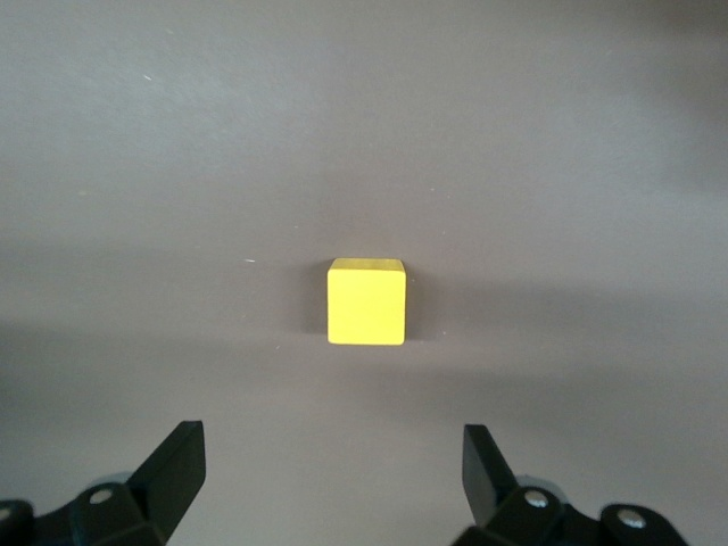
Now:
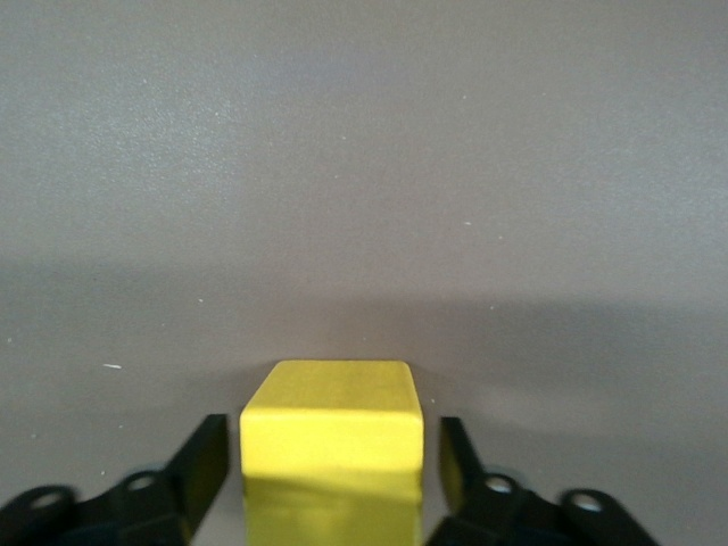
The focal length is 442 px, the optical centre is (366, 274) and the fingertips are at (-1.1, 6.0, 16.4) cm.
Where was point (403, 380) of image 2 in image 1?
[398, 264]
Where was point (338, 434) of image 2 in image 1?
[370, 279]
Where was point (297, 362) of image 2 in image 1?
[345, 258]
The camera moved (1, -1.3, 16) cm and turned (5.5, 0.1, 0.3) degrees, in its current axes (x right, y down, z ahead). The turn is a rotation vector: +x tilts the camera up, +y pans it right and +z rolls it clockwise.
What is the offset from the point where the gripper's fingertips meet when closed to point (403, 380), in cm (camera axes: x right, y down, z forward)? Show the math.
Match in image 1: (398, 264)
Lens distortion: small
Without the rotation = (398, 264) rotated by (-5.5, -0.1, -0.3) degrees = (397, 306)
Parallax in y = 306 - 380 = -74 px
Pixels from centre = 306 - 274 = 32 px
Depth = (focal length * move down - pixels from centre * move ahead) / parallax = (442 * (-1.3) - 32 * 16) / (-74) = (-574.6 - 512) / (-74) = -1086.6 / (-74) = 14.7 cm
Right of the camera = (x - centre x) * depth / focal length = (403 - 366) * 14.7 / 442 = 1.2 cm
Down from the camera = (y - centre y) * depth / focal length = (380 - 274) * 14.7 / 442 = 3.5 cm
From the fingertips = (right, down, depth) - fingertips = (1.2, 3.5, 14.7) - (-1.1, 6.0, 16.4) = (2.3, -2.5, -1.7) cm
Between the fingers? no
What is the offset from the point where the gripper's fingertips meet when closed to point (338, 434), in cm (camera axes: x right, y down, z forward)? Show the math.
Match in image 1: (370, 279)
Lens distortion: small
Without the rotation = (370, 279) rotated by (-5.5, -0.1, -0.3) degrees = (369, 322)
Parallax in y = 322 - 434 = -112 px
Pixels from centre = 322 - 274 = 48 px
Depth = (focal length * move down - pixels from centre * move ahead) / parallax = (442 * (-1.3) - 48 * 16) / (-112) = (-574.6 - 768) / (-112) = -1342.6 / (-112) = 12.0 cm
Right of the camera = (x - centre x) * depth / focal length = (338 - 366) * 12.0 / 442 = -0.8 cm
Down from the camera = (y - centre y) * depth / focal length = (434 - 274) * 12.0 / 442 = 4.3 cm
From the fingertips = (right, down, depth) - fingertips = (-0.8, 4.3, 12.0) - (-1.1, 6.0, 16.4) = (0.3, -1.7, -4.4) cm
Between the fingers? no
